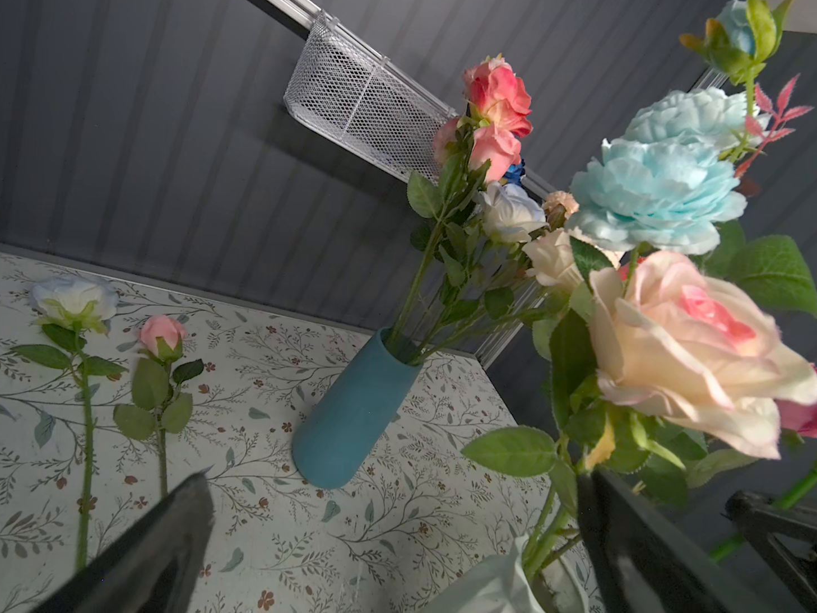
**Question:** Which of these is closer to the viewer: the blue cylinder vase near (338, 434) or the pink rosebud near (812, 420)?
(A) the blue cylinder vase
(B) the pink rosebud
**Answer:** B

